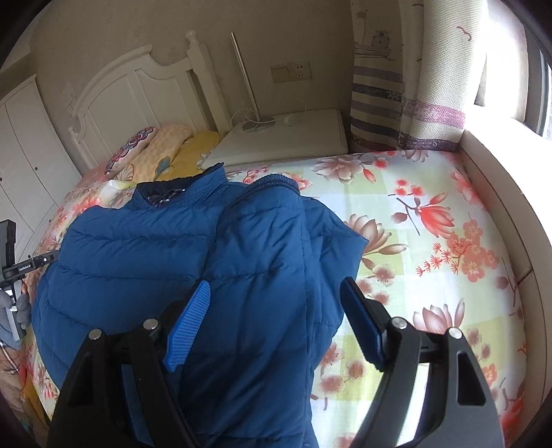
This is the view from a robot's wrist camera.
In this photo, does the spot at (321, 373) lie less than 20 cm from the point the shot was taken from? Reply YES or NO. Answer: YES
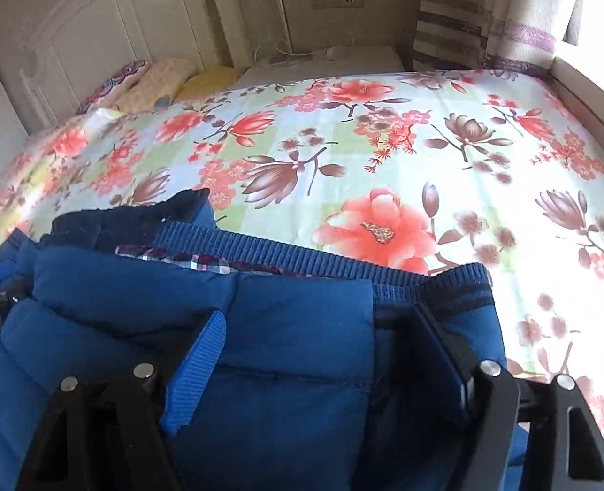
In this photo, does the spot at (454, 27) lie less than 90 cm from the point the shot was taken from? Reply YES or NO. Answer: YES
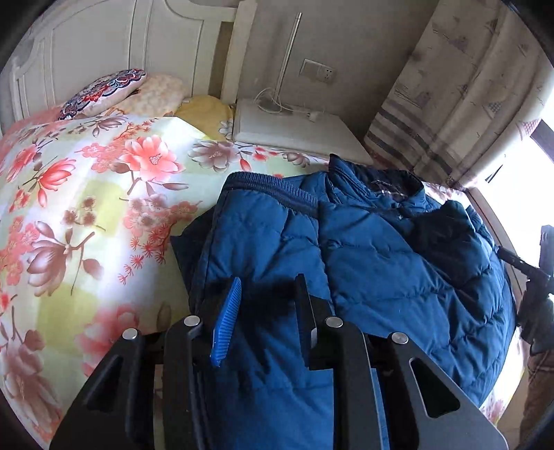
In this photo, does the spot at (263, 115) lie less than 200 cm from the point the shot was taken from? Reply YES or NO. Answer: YES
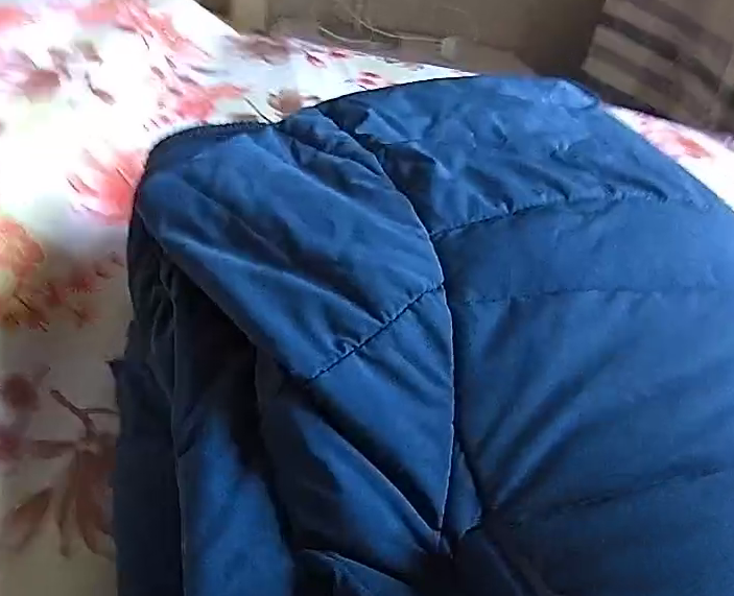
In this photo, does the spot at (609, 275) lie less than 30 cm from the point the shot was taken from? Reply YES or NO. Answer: YES
